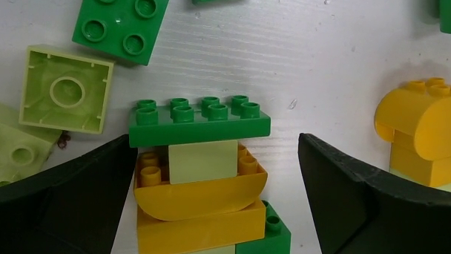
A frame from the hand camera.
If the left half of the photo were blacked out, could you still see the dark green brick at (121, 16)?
no
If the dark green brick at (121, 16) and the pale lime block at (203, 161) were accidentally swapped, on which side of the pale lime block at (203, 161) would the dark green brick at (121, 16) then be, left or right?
right
